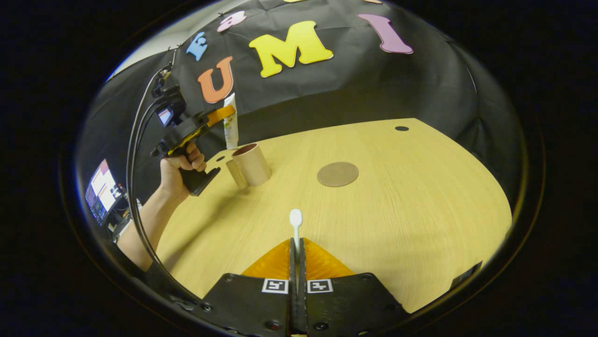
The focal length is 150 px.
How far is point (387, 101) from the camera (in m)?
0.504
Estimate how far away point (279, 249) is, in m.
0.117
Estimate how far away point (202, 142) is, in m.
0.896
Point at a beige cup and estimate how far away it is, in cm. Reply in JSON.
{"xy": [252, 164], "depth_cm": 35.2}
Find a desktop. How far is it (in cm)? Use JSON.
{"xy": [397, 210], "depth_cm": 20.4}
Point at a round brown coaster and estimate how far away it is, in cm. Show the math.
Pixel: (338, 173)
Opposite edges: (316, 174), (358, 174)
Apparent size = 358 - 316 = 42 px
Actual size ≈ 9.8 cm
Depth = focal length × actual size / apparent size = 150 × 9.8 / 42 = 35.0 cm
